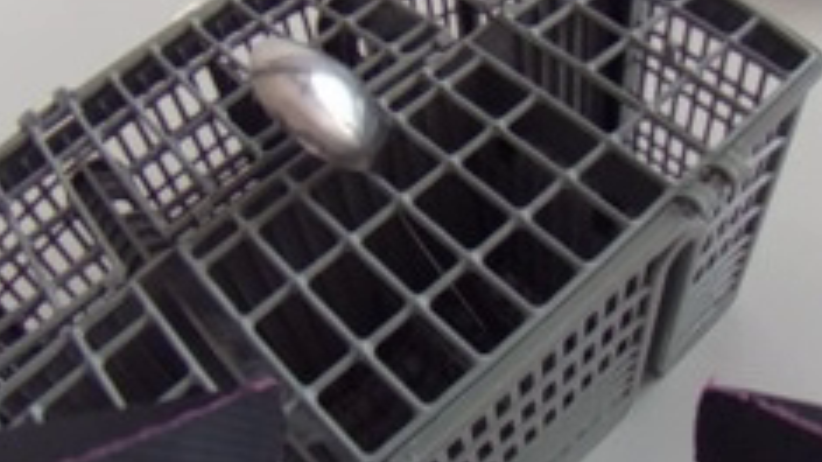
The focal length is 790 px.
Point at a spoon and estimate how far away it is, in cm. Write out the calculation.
Pixel: (309, 92)
Edges: (256, 39), (375, 158)
Span in pixels = √((375 − 256)² + (158 − 39)²) = 168 px
Physical span ≈ 3.6 cm
Distance = focal length × physical span ÷ span in pixels = 790 × 3.6 ÷ 168 = 16.9 cm
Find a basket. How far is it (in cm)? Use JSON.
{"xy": [421, 250], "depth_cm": 17.0}
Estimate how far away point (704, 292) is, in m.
0.244
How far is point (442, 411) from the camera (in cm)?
14.0
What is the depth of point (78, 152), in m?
0.189
